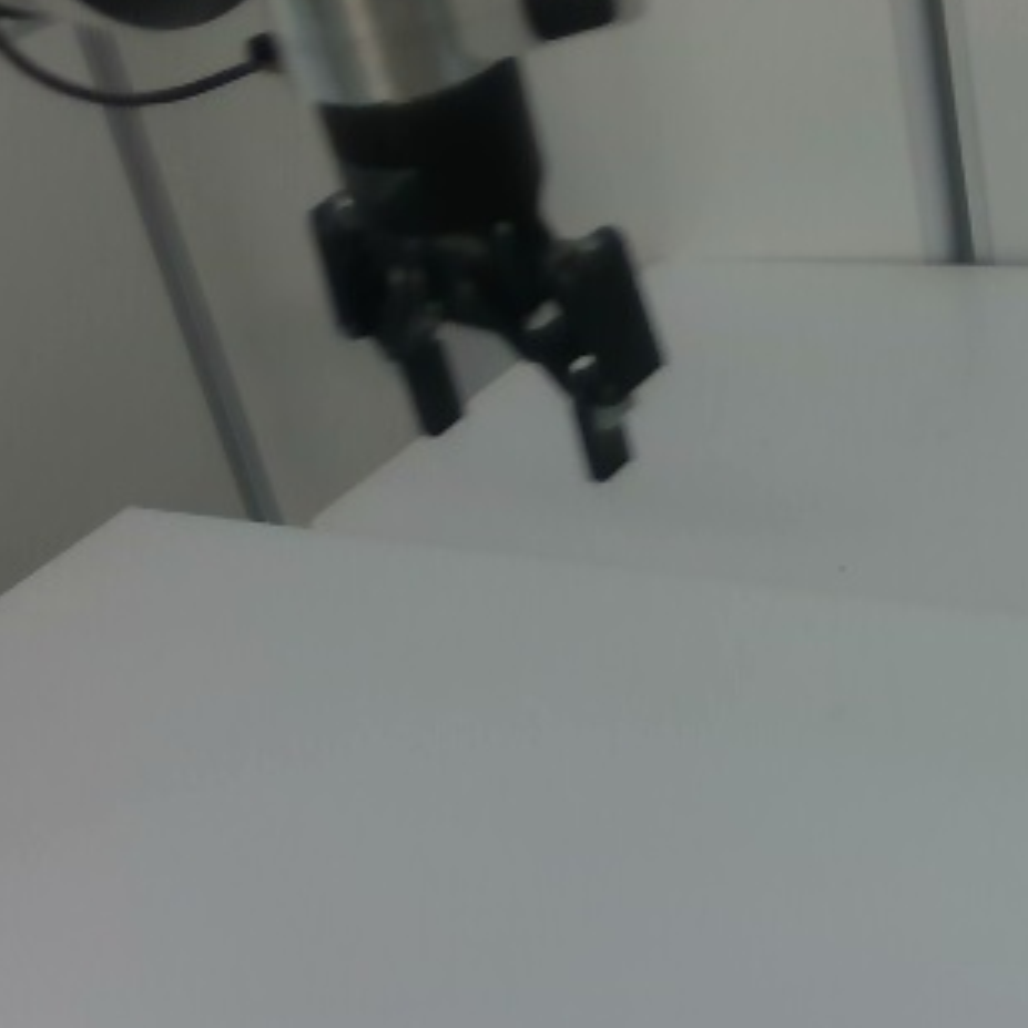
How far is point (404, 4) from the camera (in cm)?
66.9
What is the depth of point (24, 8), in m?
0.62
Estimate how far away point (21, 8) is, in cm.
62.1
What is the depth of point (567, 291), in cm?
73.5
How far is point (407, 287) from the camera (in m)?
0.78
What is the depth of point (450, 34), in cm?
68.2
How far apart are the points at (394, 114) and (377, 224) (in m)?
0.04
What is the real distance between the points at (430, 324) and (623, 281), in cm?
11.9
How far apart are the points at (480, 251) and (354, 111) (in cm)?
6.7
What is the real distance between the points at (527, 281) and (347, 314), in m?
0.11
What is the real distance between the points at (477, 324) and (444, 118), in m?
0.10
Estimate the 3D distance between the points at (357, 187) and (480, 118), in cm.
5.3
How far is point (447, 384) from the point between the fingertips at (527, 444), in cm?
4.7
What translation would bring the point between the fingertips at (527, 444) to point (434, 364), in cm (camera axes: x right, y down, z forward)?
-3.9, -3.4, 0.5
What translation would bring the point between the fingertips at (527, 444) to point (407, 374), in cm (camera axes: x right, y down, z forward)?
-4.9, -2.8, -0.4
